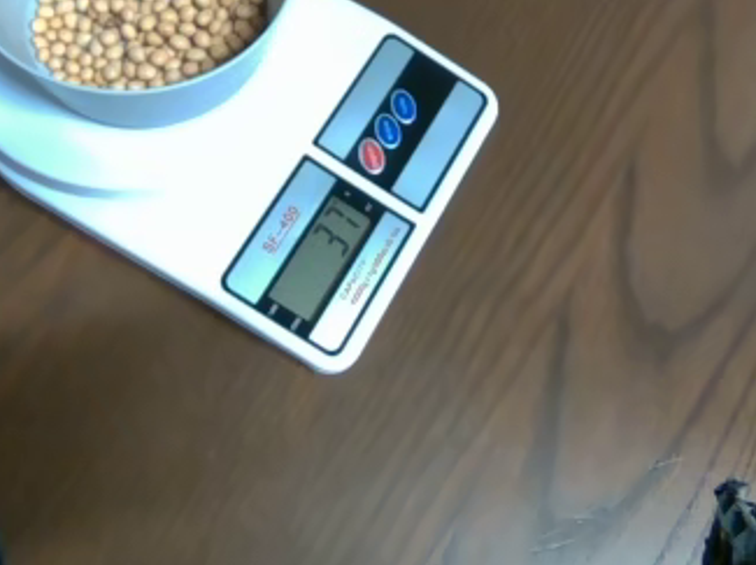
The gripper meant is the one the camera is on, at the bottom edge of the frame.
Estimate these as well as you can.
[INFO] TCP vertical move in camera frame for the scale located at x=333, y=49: up
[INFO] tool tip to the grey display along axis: 0.21m
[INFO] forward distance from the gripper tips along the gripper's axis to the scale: 0.28m
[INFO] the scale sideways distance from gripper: 0.01m to the left
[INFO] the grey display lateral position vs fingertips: 0.01m to the left
